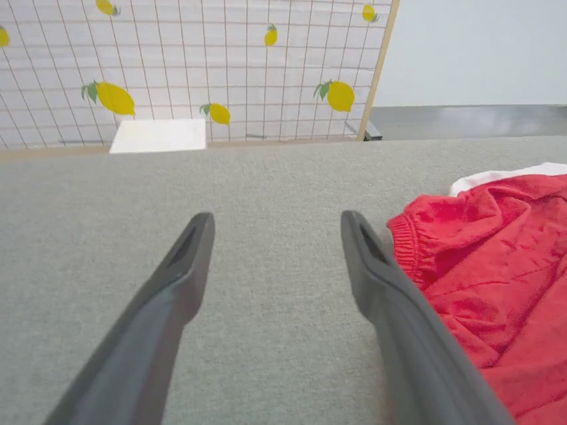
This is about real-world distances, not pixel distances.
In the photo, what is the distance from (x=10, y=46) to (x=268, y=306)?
0.841 metres

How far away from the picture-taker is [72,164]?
349 millimetres

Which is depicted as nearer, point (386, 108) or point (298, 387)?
point (298, 387)

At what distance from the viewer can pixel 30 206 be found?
294 millimetres

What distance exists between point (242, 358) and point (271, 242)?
99 mm

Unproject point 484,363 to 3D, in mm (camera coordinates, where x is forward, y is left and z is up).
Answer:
(195, -117, -88)

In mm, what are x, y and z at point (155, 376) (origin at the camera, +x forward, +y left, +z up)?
(63, 25, -32)

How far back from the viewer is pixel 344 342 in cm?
22.2

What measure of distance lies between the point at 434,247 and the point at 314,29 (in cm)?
69.6

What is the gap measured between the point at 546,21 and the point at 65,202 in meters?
1.471

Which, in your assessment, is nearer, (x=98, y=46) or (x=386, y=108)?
(x=98, y=46)

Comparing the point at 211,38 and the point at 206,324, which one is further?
the point at 211,38

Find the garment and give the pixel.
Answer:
[540,298]

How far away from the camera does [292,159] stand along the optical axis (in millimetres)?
386

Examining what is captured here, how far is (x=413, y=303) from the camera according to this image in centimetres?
7.3

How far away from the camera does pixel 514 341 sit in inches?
8.55

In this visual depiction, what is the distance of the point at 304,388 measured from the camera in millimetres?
201

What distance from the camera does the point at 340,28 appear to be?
0.769 metres
